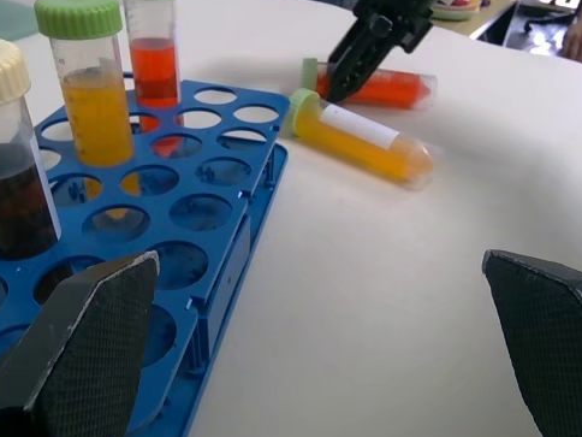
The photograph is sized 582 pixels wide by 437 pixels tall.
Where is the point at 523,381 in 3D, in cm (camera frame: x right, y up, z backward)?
(4.3, -3.0, -8.7)

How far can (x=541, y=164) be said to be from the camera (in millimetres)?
362

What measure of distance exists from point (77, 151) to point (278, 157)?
0.446ft

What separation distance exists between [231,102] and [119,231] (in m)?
0.12

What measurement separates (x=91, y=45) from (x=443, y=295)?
200mm

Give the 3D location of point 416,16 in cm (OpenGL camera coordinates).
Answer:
(9.2, 14.9, -35.1)

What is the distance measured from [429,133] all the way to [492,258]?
0.30m

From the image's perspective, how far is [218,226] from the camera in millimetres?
199

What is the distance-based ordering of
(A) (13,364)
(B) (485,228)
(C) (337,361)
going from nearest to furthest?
(A) (13,364)
(C) (337,361)
(B) (485,228)

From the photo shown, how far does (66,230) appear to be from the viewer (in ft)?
0.63

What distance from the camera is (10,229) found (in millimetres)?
166

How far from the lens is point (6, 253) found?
172 millimetres

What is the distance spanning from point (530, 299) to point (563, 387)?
16 millimetres

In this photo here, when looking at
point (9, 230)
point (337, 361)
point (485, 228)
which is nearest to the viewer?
point (9, 230)

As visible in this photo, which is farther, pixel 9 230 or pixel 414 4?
pixel 414 4

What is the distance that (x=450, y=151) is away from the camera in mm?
361

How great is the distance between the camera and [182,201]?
217mm

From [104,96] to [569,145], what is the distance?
14.19 inches

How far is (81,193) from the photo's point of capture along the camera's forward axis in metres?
0.23

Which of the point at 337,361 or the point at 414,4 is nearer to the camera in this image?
the point at 337,361

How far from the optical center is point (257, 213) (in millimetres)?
276

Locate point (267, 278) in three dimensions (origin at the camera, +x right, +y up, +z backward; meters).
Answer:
(-0.012, -0.030, -0.240)

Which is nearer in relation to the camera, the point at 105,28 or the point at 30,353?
the point at 30,353
